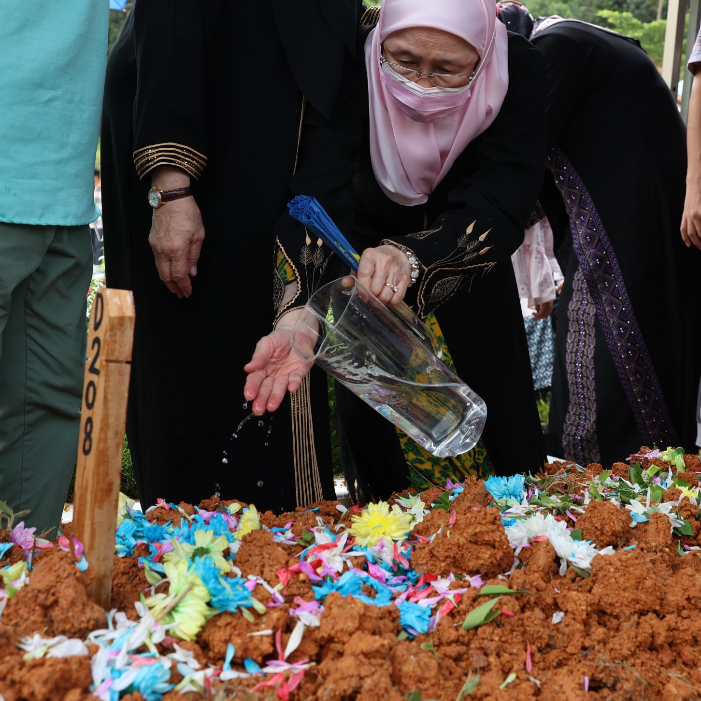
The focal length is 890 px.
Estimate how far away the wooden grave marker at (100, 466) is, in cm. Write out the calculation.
Edges: (118, 289), (92, 597)
Physical size across the view ≈ 30.7 cm
Apparent size = √((118 − 92)² + (597 − 289)²) = 309 px
Distance = focal length × physical size / apparent size = 890 × 30.7 / 309 = 88.4 cm
